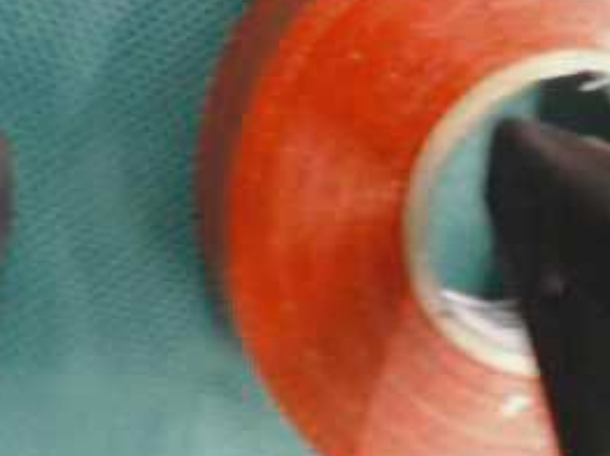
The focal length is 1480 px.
Seen from the camera, pixel (77, 119) lies at a depth of 162 mm.
Pixel (43, 110) lies at roughly 160 mm from the camera.
Seen from the camera, pixel (31, 315) lies at a depth of 168 mm.
